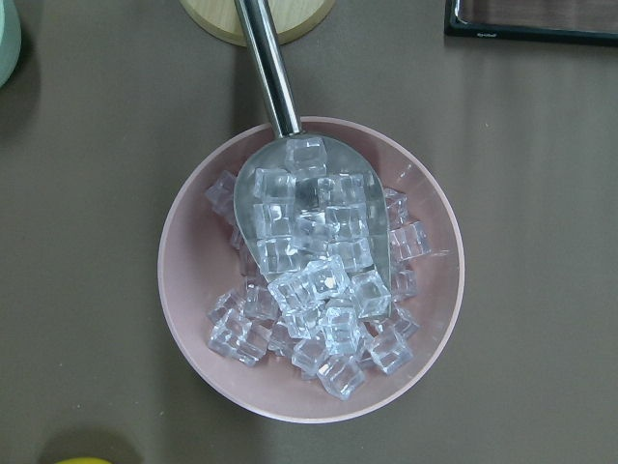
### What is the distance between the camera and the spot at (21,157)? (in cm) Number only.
38.4

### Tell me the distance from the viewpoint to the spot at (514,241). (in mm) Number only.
384

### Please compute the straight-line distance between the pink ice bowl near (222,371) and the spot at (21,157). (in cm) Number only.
25.9

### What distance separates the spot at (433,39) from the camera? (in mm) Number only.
381

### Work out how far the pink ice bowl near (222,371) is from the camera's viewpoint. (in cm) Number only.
30.9

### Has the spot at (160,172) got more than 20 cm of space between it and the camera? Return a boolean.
true

